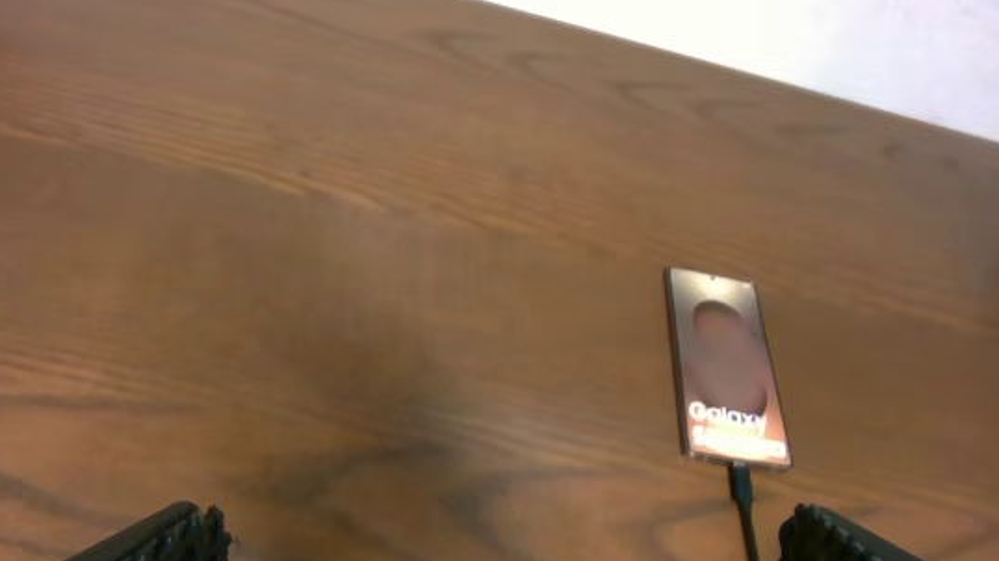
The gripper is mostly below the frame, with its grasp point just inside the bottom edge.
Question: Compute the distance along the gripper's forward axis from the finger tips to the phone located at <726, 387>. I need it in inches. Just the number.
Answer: 11.7

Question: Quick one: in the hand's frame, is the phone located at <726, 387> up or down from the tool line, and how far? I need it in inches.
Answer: 6.1 down

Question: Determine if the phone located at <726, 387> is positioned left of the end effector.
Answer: No

